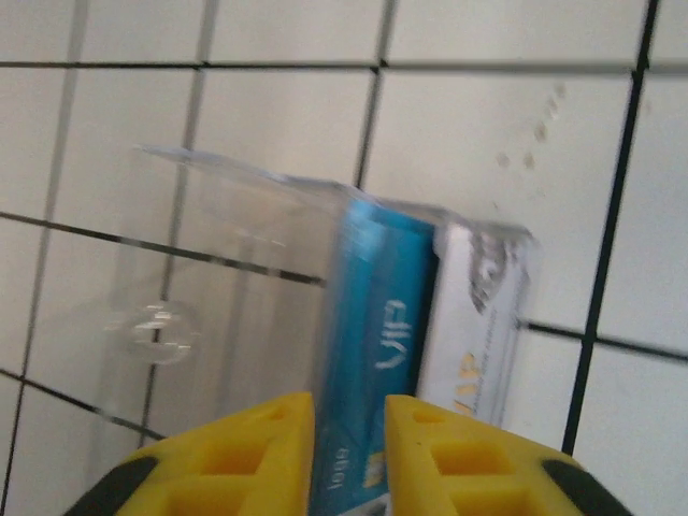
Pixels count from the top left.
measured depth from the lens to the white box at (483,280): 141 mm.
